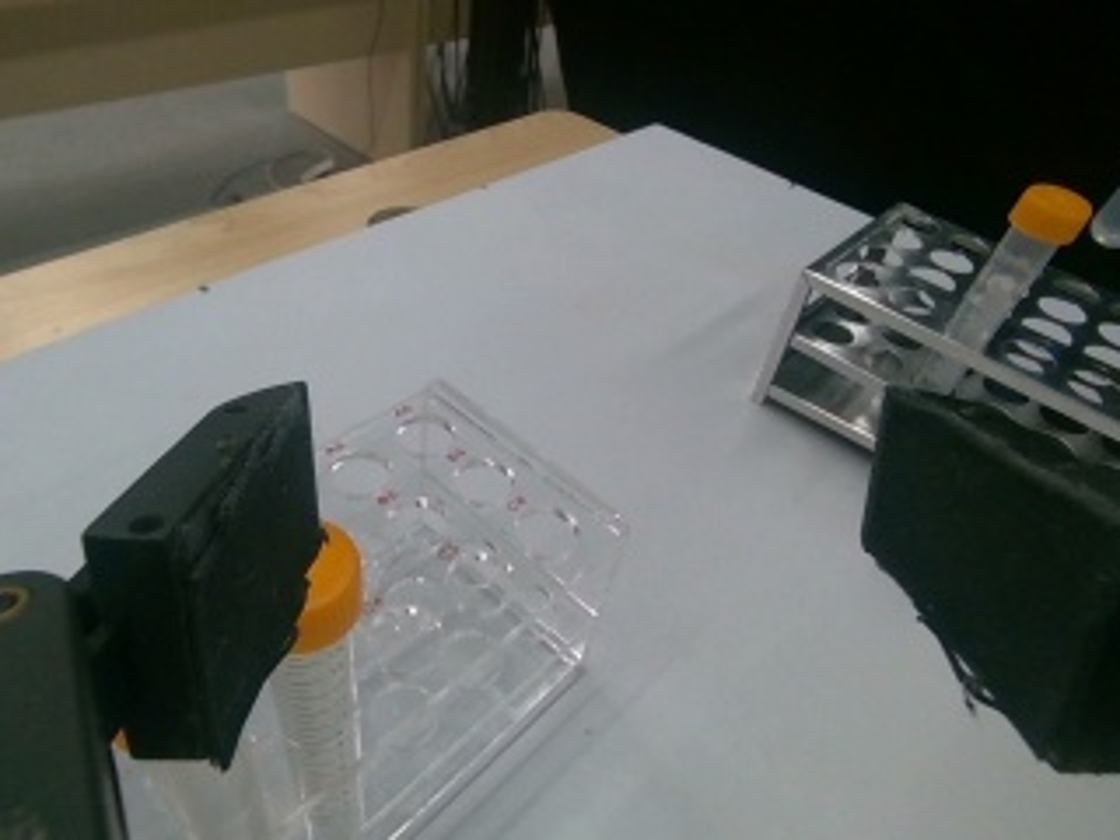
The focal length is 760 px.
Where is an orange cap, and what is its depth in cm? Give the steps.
Position in the image: (1051, 211)
Edges: (1024, 200), (1081, 229)
Size in the image = sqrt((1081 - 1024)**2 + (229 - 200)**2) = 64 px
True size ~ 2.0 cm
Depth = focal length * true size / size in the image = 760 * 2.0 / 64 = 23.8 cm
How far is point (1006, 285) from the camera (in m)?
0.273
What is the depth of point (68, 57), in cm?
131.0
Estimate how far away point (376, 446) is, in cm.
21.8
